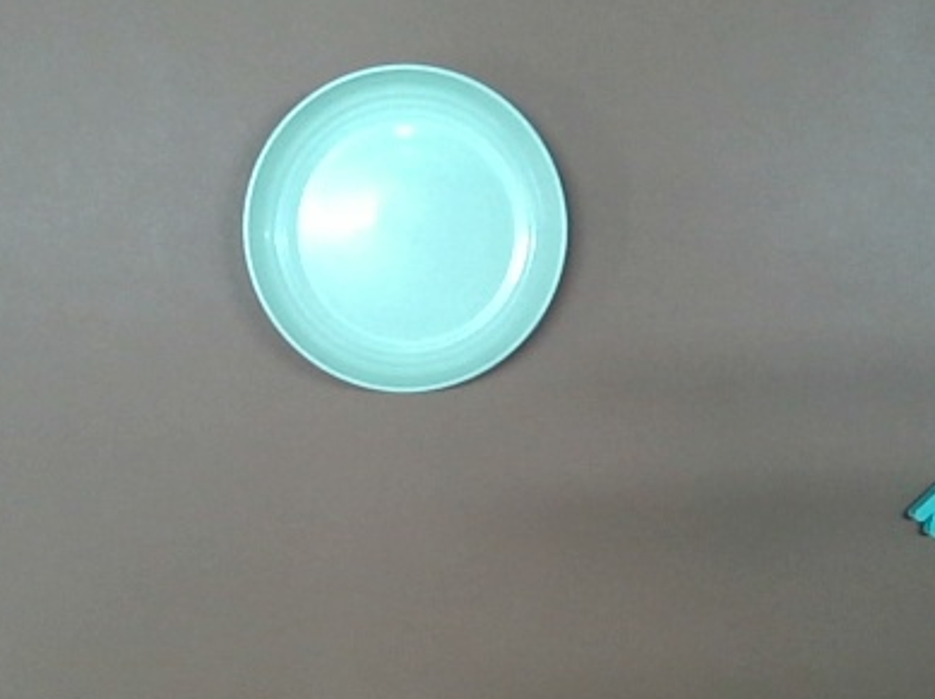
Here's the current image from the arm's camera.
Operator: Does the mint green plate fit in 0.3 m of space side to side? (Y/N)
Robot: Y
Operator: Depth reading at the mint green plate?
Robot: 0.594 m
